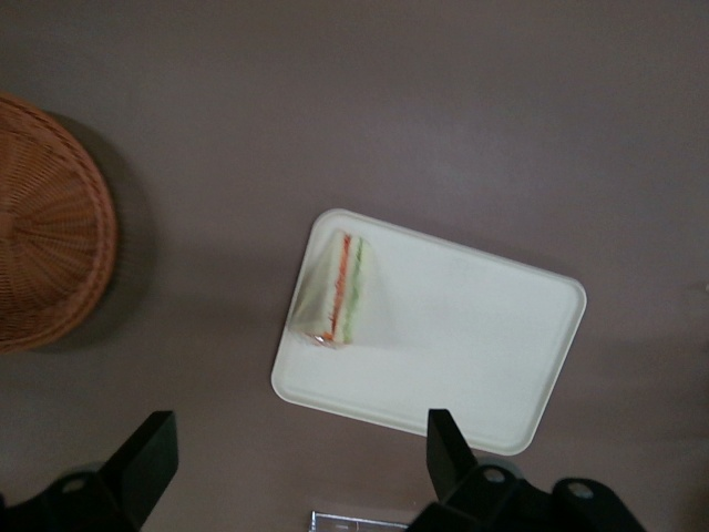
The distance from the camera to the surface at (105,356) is 557 millimeters.
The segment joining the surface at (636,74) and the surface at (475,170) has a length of 229 millimeters.
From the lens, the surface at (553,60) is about 522 millimeters away.
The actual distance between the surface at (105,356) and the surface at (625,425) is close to 719 millimeters.
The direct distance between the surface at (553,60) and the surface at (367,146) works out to 250 millimeters.
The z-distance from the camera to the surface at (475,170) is 538 millimeters.
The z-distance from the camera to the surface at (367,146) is 528 millimeters.
